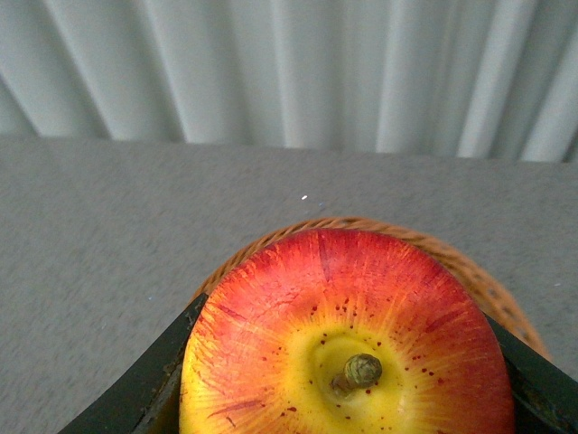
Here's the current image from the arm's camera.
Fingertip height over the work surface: 20 cm
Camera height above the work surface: 28 cm
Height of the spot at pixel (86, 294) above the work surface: 0 cm
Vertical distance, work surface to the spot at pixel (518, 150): 0 cm
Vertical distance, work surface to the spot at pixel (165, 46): 15 cm
